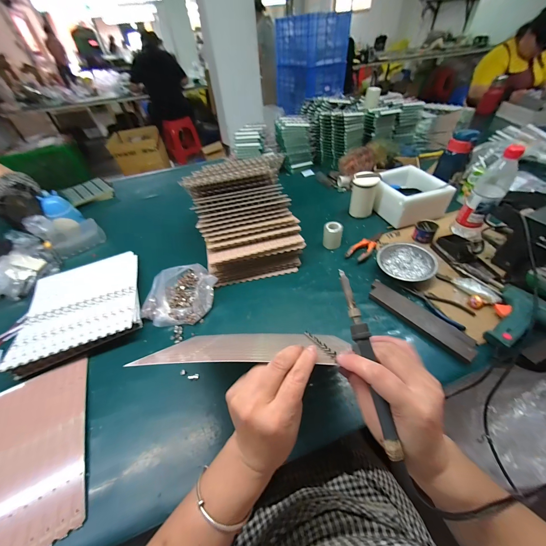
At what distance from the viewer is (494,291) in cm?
50.0

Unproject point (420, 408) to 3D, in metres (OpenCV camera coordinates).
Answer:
(0.125, 0.116, 0.199)

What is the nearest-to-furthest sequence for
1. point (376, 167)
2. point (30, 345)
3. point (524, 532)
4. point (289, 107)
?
point (524, 532), point (30, 345), point (376, 167), point (289, 107)

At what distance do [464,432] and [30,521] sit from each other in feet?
2.61

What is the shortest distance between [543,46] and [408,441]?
2488 mm

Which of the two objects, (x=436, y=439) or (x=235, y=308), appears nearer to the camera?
(x=436, y=439)

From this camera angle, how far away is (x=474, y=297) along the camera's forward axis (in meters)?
0.50

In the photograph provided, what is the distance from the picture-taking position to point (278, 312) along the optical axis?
0.55 meters

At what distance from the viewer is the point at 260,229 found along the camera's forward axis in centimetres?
60.0

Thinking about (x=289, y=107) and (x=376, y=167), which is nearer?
(x=376, y=167)

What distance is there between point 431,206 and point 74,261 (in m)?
1.09

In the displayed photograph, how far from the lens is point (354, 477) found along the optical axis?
15.83 inches

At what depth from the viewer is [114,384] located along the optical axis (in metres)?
0.45

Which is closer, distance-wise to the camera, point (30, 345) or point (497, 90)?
point (30, 345)

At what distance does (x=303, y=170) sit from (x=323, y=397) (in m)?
0.90

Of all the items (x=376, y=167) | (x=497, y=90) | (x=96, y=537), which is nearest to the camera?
(x=96, y=537)

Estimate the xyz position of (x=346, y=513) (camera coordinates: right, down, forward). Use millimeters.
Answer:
(102, 336, 326)

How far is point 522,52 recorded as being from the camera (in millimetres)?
1529

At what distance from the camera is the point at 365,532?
0.31 m

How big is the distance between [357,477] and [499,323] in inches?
15.48

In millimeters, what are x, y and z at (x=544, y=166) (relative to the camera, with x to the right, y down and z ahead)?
(984, -386, 848)

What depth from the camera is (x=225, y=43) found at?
1.74 meters

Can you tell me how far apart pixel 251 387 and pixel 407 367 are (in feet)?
0.50
